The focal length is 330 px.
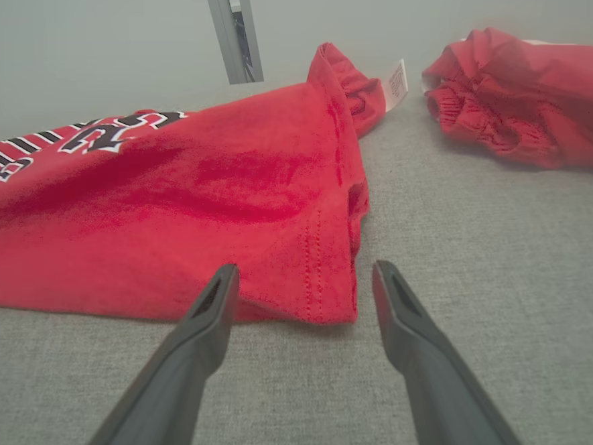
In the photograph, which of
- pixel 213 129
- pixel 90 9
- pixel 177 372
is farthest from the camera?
pixel 90 9

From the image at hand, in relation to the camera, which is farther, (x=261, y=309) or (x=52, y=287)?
(x=52, y=287)

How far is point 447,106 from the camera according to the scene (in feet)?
0.741

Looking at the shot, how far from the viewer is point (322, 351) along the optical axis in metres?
0.135

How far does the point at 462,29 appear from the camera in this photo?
60.6 centimetres

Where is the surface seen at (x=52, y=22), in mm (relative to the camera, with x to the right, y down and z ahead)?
(-451, -370, 620)

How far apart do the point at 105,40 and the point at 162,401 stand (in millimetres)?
770

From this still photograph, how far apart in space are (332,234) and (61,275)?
0.459ft

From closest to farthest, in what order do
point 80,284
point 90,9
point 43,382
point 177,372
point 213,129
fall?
point 177,372 < point 43,382 < point 80,284 < point 213,129 < point 90,9

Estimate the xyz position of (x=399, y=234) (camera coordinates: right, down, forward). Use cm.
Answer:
(5.3, 0.6, 17.2)

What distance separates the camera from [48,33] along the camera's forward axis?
63.1cm

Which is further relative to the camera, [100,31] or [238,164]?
[100,31]

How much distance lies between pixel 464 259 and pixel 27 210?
0.760 feet

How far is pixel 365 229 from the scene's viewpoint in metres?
0.177

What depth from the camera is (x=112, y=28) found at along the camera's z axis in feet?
2.057

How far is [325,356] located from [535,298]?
9.5 cm

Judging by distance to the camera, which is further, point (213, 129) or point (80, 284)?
point (213, 129)

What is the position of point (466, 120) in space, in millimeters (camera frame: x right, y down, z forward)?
(102, -62, 203)

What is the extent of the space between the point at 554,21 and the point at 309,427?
78.4 centimetres

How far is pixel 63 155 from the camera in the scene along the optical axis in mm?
197

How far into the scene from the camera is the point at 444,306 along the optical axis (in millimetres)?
142

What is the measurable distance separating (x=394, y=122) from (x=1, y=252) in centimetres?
26.8

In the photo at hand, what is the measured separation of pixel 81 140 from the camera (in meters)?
0.218
